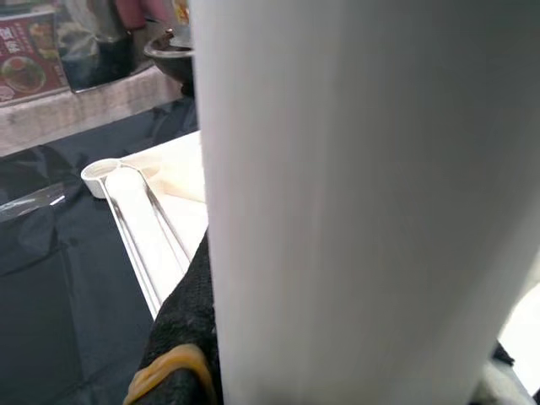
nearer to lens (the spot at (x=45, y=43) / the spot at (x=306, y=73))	the spot at (x=306, y=73)
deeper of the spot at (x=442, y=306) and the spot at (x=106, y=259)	the spot at (x=106, y=259)
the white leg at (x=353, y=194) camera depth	1.7 inches
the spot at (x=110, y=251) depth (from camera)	15.3 inches
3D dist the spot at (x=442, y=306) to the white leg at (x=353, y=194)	0.9 inches
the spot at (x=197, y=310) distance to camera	2.7 inches
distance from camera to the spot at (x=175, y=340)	2.6 inches
